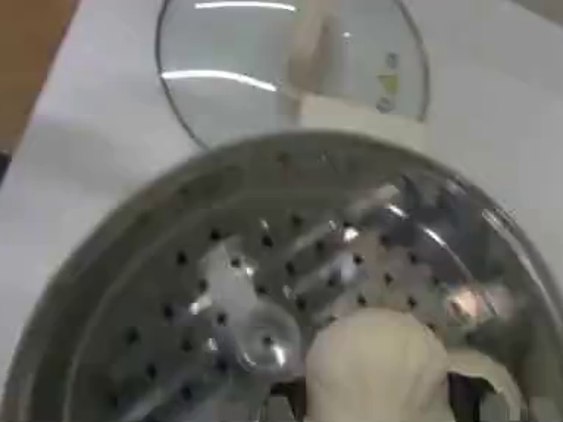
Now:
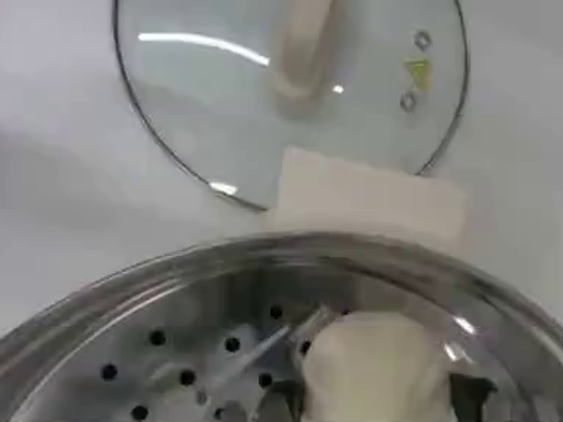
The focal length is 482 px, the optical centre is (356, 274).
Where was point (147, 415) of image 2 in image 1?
[209, 286]
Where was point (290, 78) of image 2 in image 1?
[293, 84]
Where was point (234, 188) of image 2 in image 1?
hidden
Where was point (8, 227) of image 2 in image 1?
[73, 197]
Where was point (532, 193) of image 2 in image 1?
[485, 175]
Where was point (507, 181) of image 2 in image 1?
[465, 166]
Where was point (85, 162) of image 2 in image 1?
[134, 149]
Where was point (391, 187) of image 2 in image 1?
[376, 115]
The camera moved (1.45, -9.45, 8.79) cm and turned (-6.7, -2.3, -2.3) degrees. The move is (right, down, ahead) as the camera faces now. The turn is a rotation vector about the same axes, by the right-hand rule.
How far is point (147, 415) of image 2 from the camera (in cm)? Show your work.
In image 1: (209, 286)
Lens distortion: small
Corrected for the turn = (209, 286) rotated by (6.7, 2.3, 2.3) degrees = (230, 224)
Shift in y = 224 - 415 = -191 px
Pixels from centre = 224 - 274 = -50 px
Depth = (focal length * move down - pixels from centre * move ahead) / shift = (482 * (-9.45) - (-50) * 8.79) / (-191) = (-4554.9 - (-439.5)) / (-191) = -4115.4 / (-191) = 21.5 cm
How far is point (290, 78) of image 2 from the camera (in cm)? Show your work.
In image 1: (293, 84)
Lens distortion: small
Corrected for the turn = (293, 84) rotated by (6.7, 2.3, 2.3) degrees = (319, 14)
Shift in y = 14 - 78 = -64 px
Pixels from centre = 14 - 274 = -260 px
Depth = (focal length * move down - pixels from centre * move ahead) / shift = (482 * (-9.45) - (-260) * 8.79) / (-64) = (-4554.9 - (-2285.4)) / (-64) = -2269.5 / (-64) = 35.5 cm
